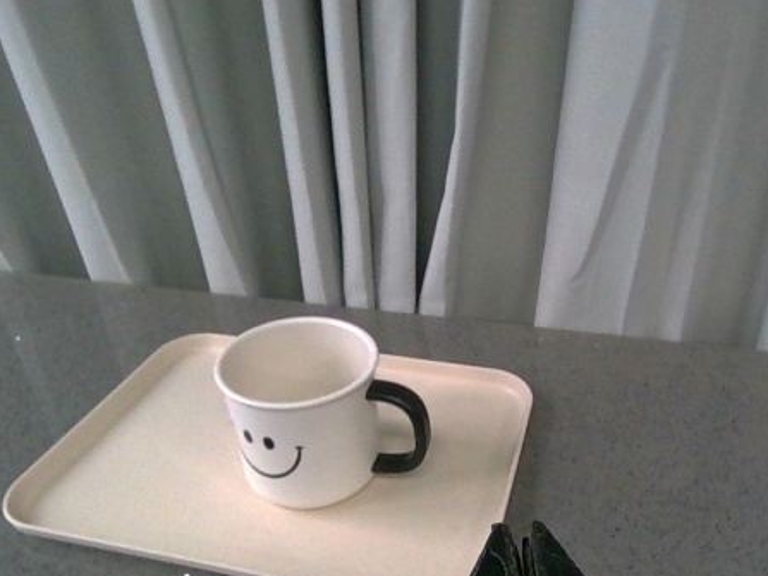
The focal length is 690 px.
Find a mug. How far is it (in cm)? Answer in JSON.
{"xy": [294, 377], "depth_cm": 43.5}
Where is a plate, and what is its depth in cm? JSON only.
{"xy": [141, 480], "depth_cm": 44.6}
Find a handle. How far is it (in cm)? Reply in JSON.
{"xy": [397, 394], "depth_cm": 39.9}
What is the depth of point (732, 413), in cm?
51.3
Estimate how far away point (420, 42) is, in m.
0.500
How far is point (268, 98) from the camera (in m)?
0.566
